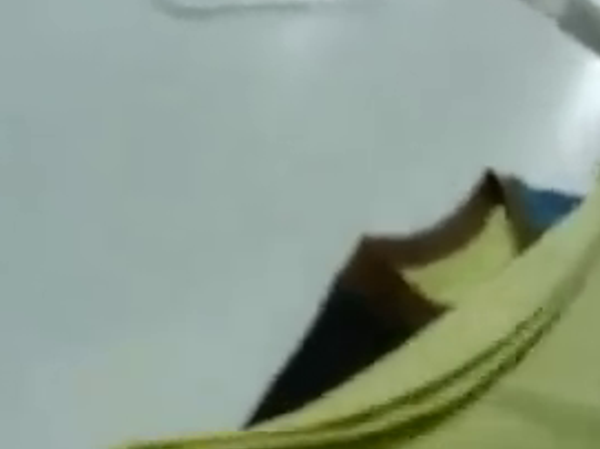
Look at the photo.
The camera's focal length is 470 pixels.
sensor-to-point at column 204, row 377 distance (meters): 0.154
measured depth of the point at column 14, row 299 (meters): 0.152
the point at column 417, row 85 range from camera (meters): 0.352
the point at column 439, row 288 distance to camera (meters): 0.202
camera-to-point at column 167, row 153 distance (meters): 0.227
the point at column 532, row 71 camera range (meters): 0.476
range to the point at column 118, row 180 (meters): 0.207
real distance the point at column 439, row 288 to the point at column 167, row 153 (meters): 0.145
